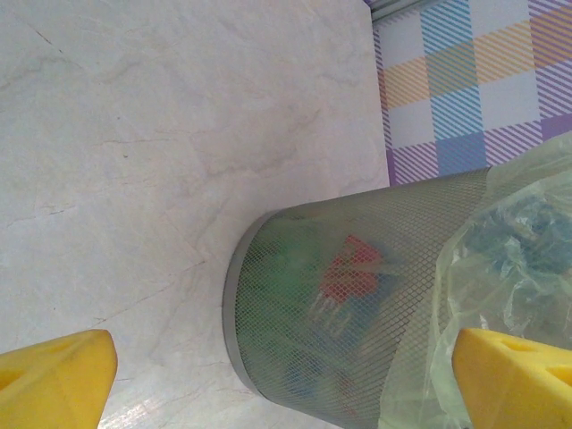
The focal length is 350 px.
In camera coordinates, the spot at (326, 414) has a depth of 28.7 cm.
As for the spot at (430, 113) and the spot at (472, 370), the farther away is the spot at (430, 113).
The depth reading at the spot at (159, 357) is 27.3 cm.
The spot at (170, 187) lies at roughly 29.5 cm from the camera.
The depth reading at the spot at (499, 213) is 20.7 cm.
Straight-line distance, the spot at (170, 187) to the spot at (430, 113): 60.5 cm.
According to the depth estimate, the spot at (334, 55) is 55.4 cm from the camera.
